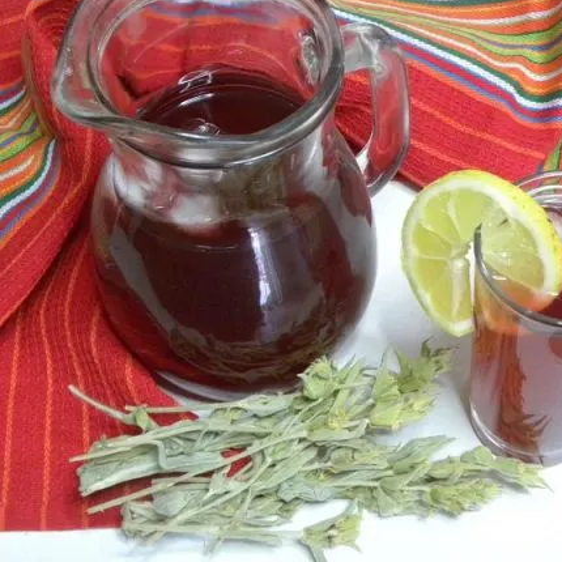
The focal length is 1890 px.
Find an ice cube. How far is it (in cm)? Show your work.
Position in the image: (194, 212)
Edges: (164, 212), (220, 211)
Size in the image = sqrt((220 - 164)^2 + (212 - 211)^2) = 56 px
Physical size ≈ 2.3 cm
Distance = focal length * physical size / size in the image = 1890 * 2.3 / 56 = 77.6 cm
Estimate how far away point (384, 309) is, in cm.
86.4
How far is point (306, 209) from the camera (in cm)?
76.8
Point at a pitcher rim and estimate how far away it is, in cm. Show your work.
Position in the image: (225, 141)
Edges: (55, 89), (343, 60)
Size in the image = sqrt((343 - 55)^2 + (89 - 60)^2) = 289 px
Physical size ≈ 11.1 cm
Distance = focal length * physical size / size in the image = 1890 * 11.1 / 289 = 72.6 cm
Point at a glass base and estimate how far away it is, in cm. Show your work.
Position in the image: (221, 394)
Edges: (166, 391), (349, 360)
Size in the image = sqrt((349 - 166)^2 + (391 - 360)^2) = 186 px
Physical size ≈ 8.2 cm
Distance = focal length * physical size / size in the image = 1890 * 8.2 / 186 = 83.3 cm
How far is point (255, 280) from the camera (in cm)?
76.2
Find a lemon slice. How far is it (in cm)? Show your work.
Position in the image: (454, 238)
Edges: (401, 258), (554, 229)
Size in the image = sqrt((554 - 401)^2 + (258 - 229)^2) = 156 px
Physical size ≈ 6.3 cm
Distance = focal length * physical size / size in the image = 1890 * 6.3 / 156 = 76.3 cm
